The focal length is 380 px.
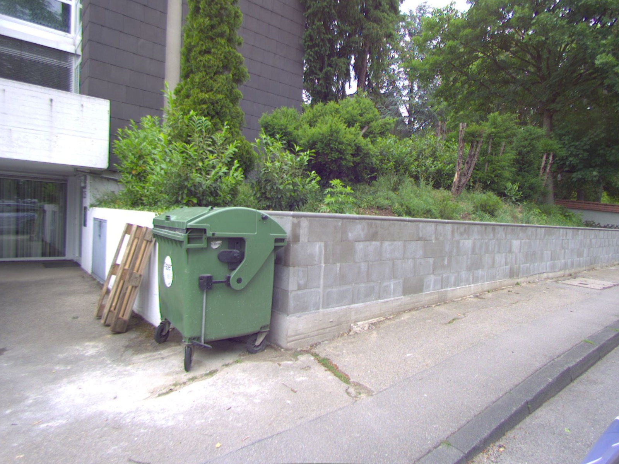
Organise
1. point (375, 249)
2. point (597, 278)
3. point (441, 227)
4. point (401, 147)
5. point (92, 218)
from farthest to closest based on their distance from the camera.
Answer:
1. point (401, 147)
2. point (597, 278)
3. point (92, 218)
4. point (441, 227)
5. point (375, 249)

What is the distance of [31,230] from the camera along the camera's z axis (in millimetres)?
9535

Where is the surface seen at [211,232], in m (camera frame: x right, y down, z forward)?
(-0.86, 0.01, 3.38)

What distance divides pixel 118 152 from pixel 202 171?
3.37 meters

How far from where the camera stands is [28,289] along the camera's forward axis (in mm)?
6455

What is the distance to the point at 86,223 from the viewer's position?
27.0 feet

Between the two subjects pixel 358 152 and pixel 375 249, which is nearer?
pixel 375 249

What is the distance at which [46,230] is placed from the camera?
9724 mm

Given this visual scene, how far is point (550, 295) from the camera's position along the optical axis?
671cm

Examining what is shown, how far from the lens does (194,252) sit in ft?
11.3

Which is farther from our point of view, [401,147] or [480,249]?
[401,147]

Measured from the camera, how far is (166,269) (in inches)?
157

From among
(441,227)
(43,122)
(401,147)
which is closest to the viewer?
(441,227)

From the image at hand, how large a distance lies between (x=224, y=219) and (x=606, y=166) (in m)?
20.1

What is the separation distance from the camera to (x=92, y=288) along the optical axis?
257 inches

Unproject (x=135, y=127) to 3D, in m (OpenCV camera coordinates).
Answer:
(-3.43, -2.00, 7.69)

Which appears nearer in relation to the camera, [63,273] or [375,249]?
[375,249]

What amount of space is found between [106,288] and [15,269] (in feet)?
14.6

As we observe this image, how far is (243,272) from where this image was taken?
362 cm

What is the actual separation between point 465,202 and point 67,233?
10453 millimetres

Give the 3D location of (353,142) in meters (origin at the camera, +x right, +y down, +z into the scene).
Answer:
(0.82, -1.59, 7.06)

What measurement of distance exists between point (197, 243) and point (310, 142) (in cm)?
429

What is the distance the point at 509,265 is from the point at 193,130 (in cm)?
623
